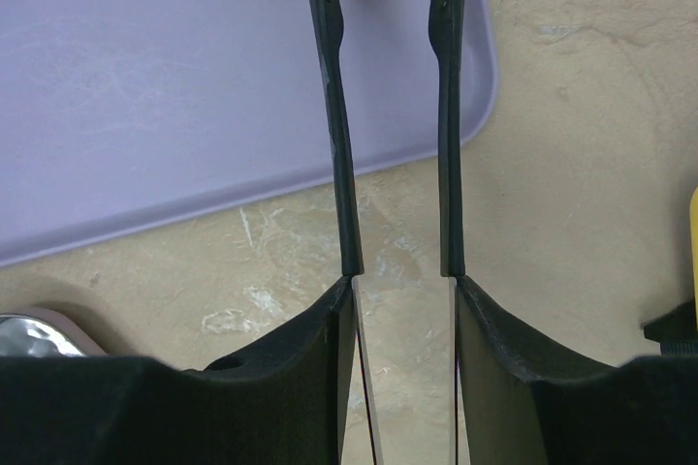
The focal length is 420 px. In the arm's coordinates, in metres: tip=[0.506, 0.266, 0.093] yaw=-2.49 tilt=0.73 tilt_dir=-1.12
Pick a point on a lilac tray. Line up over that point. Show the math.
Lilac tray: at (161, 128)
Where the gripper would land: (381, 242)
Offset right in the picture ≈ -0.100 m
Offset up in the picture ≈ 0.057 m
Picture right, in the arm's axes = (cos(yaw), sin(yaw)) = (cos(-2.49), sin(-2.49)) = (-0.795, -0.606)
Picture up, in the arm's axes = (-sin(yaw), cos(yaw)) = (0.606, -0.795)
Move = offset right × picture right + offset up × picture up = -0.100 × (-0.795, -0.606) + 0.057 × (0.606, -0.795) = (0.114, 0.015) m
Target = tip + move = (0.506, 0.266) + (0.114, 0.015) = (0.620, 0.281) m
Distance to move = √(0.114² + 0.015²) = 0.115 m
Lined up already (within 0.02 m)? 0.115 ≥ 0.02, so no
